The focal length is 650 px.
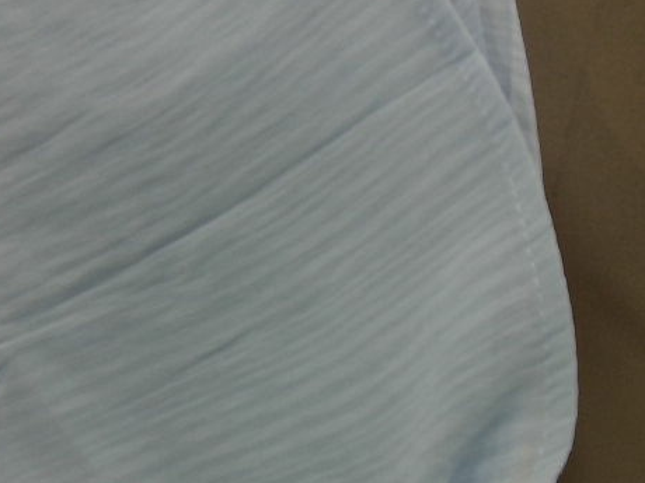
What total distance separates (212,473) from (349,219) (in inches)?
3.13

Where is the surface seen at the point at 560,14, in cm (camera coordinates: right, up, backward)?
(6.2, 6.0, -16.9)

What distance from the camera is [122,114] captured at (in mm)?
182

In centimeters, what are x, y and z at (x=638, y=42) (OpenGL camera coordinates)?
(8.2, 5.2, -16.6)

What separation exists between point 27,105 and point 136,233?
0.047 metres

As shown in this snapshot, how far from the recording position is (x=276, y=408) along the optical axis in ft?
0.575

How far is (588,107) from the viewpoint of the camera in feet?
0.550

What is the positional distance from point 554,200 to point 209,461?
11.7cm

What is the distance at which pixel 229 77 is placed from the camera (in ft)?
0.583

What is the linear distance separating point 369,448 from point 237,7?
0.405 feet

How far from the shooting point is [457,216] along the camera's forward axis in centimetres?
16.9

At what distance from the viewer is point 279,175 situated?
176mm

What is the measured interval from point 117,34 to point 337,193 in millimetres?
74

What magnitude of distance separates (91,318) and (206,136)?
59mm

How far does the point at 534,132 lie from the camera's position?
16.7cm

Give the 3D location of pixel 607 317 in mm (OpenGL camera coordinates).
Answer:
(75, -20, -166)

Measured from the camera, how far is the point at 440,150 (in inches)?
6.69

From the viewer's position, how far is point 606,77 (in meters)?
0.167
